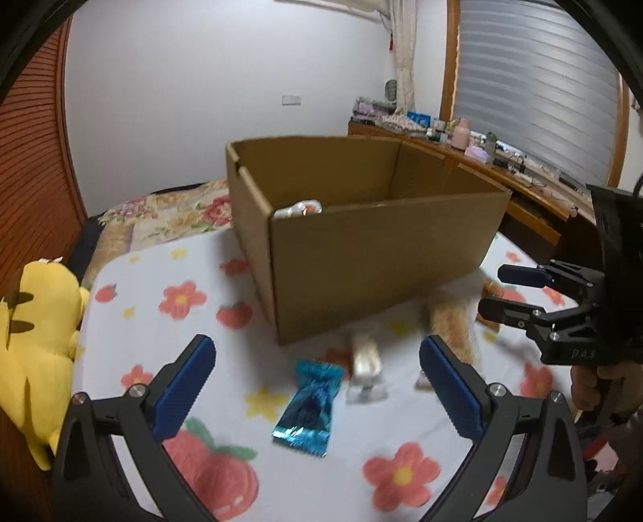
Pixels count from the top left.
the spot at (308, 443) depth - 0.134 m
closest between the spot at (296, 441) and the spot at (457, 174) - The spot at (296, 441)
deeper of the spot at (364, 436) and the spot at (203, 80) - The spot at (203, 80)
shallower of the spot at (342, 273) and the spot at (314, 97) - The spot at (342, 273)
distance between the spot at (342, 273) and the spot at (457, 174) - 0.272 m
